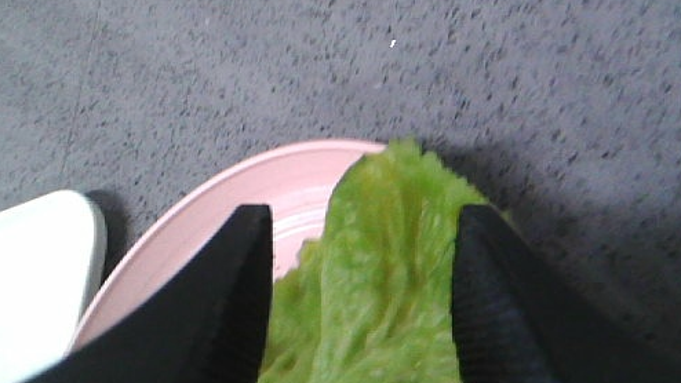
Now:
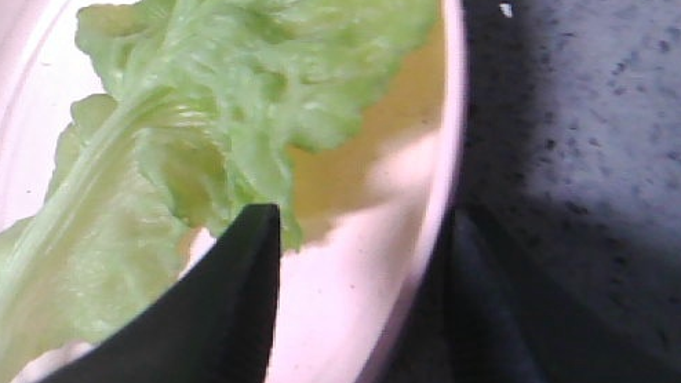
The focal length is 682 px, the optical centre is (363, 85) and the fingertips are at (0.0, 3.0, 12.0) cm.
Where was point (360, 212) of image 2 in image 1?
out of view
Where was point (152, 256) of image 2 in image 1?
out of view
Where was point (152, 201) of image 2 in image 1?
out of view
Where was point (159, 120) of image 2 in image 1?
out of view
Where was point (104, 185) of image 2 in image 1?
out of view
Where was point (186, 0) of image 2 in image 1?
[330, 357]
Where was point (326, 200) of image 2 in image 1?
out of view
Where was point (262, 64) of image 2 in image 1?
out of view
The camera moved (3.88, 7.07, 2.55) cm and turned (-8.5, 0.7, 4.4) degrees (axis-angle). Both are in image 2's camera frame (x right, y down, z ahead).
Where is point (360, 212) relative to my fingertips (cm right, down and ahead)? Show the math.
Match in image 1: out of view, so can't triangulate
Depth by eye ≈ 14.9 cm
Right of the camera = (x - centre x) × depth / focal length = (360 - 363) × 14.9 / 682 = -0.1 cm
Down from the camera = (y - centre y) × depth / focal length = (212 - 85) × 14.9 / 682 = 2.8 cm
Offset = (right, down, depth) - fingertips = (-0.1, 2.8, 14.9) - (0.0, 3.0, 12.0) = (-0.1, -0.2, 2.9) cm
If I closed now, would that point be between the fingertips? no
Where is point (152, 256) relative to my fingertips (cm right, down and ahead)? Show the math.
Match in image 1: out of view, so can't triangulate
Depth by eye ≈ 17.2 cm
Right of the camera = (x - centre x) × depth / focal length = (152 - 363) × 17.2 / 682 = -5.3 cm
Down from the camera = (y - centre y) × depth / focal length = (256 - 85) × 17.2 / 682 = 4.3 cm
Offset = (right, down, depth) - fingertips = (-5.3, 4.3, 17.2) - (0.0, 3.0, 12.0) = (-5.3, 1.3, 5.2) cm
If I closed now, would that point be between the fingertips? no
